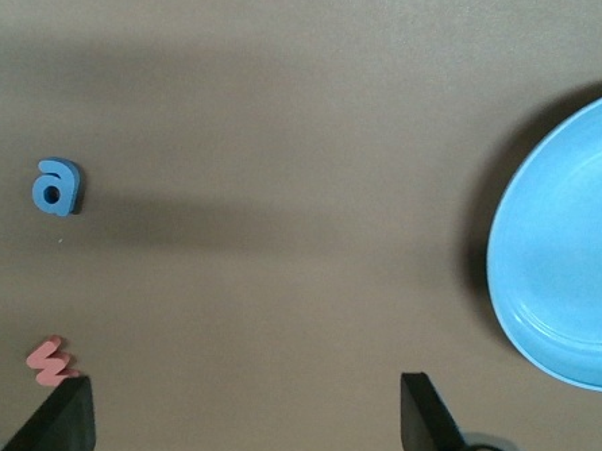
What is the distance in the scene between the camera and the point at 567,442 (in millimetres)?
389

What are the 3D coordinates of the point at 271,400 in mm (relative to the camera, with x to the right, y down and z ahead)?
(-20, 120, 367)

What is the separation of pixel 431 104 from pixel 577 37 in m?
0.089

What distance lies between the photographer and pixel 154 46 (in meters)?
0.284

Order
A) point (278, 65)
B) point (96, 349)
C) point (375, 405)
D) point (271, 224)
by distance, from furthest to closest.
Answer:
1. point (375, 405)
2. point (96, 349)
3. point (271, 224)
4. point (278, 65)

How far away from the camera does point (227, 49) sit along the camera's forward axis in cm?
28.6

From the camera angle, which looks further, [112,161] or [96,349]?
[96,349]

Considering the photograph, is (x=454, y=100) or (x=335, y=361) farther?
(x=335, y=361)

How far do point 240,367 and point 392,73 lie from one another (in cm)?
21.4

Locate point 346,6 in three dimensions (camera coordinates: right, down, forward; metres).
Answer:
(0.025, -0.121, 0.281)

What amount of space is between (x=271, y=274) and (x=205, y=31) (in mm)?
152

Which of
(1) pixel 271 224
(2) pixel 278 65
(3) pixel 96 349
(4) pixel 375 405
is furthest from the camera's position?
(4) pixel 375 405

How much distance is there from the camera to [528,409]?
0.378m

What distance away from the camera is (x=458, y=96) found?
0.301 m

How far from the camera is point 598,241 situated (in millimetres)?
332

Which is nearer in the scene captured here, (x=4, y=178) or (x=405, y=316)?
(x=4, y=178)

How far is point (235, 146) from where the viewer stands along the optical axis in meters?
0.305

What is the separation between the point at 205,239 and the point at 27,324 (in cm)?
13.4

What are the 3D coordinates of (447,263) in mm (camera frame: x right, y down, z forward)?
(93, 24, 337)

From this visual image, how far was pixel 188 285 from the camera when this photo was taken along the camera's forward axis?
33.5 centimetres

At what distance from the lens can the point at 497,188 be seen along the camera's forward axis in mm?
321

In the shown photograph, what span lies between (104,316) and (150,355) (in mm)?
41

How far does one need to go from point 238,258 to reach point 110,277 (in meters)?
0.083
